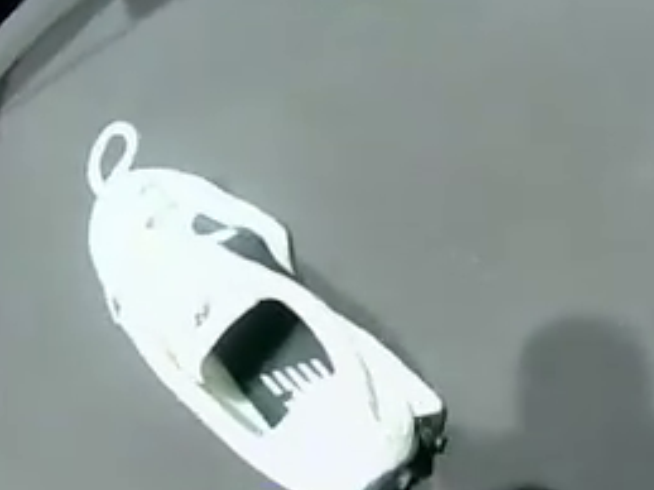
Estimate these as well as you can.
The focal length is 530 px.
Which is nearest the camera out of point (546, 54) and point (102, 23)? Point (546, 54) is in front.
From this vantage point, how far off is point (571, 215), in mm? That's 298 millimeters.
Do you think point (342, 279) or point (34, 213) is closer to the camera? Point (342, 279) is nearer.
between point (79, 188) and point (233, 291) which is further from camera It's point (79, 188).
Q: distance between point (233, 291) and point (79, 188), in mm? About 302 millimeters.
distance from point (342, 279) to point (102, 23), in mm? approx 510 millimeters
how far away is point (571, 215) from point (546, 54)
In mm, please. It's about 137 millimeters.
